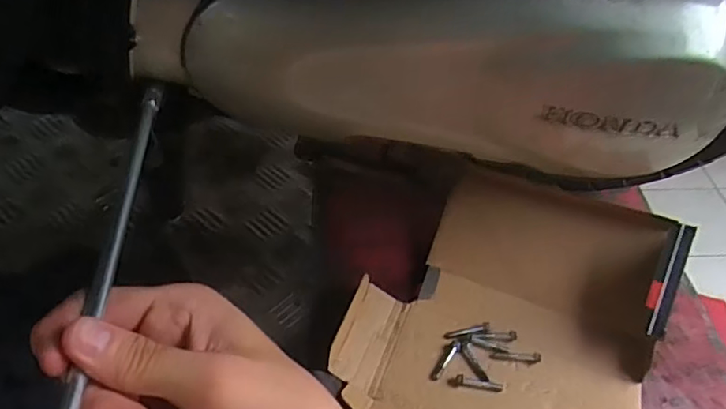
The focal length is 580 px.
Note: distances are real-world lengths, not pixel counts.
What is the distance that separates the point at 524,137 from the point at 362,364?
248 millimetres

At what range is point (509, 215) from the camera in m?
0.563

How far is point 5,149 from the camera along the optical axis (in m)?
0.640

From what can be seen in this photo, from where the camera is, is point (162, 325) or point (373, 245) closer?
point (162, 325)

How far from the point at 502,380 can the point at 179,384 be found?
358 millimetres

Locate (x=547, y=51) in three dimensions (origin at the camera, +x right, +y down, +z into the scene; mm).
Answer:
(103, -85, 321)

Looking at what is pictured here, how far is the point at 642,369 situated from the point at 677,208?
93.0 cm

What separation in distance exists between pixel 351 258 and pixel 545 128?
0.972ft

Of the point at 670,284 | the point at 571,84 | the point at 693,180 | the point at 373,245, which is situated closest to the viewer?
the point at 571,84

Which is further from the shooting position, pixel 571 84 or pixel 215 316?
pixel 571 84

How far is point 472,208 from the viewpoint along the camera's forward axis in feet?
1.877

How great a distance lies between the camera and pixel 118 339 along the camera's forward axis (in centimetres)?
20.5

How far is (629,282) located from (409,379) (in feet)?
0.687

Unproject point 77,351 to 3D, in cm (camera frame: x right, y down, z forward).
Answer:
(-9.7, 5.0, 19.7)

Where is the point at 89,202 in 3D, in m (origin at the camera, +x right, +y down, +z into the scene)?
(-0.283, -0.002, 0.597)

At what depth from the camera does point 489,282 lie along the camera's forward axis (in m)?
0.562

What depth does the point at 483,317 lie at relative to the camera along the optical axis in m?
0.541

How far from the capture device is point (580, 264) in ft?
1.750

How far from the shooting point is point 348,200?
23.90 inches

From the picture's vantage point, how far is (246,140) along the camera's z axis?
0.782 m

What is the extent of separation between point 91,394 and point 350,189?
16.66 inches

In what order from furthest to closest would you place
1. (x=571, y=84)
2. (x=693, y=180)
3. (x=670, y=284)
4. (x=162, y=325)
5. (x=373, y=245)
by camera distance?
(x=693, y=180), (x=373, y=245), (x=670, y=284), (x=571, y=84), (x=162, y=325)

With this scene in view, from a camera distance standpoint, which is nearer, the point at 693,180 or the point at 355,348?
the point at 355,348
